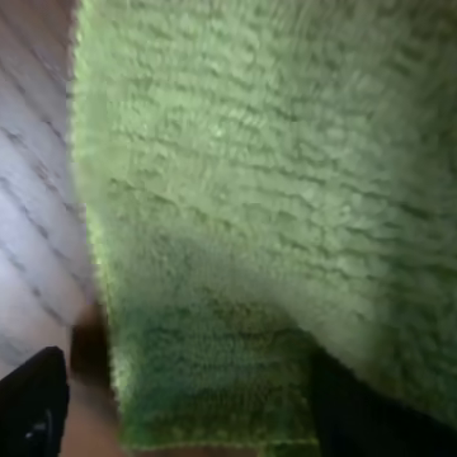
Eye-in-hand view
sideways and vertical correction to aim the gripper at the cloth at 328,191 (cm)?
2.7 cm right; 4.5 cm up
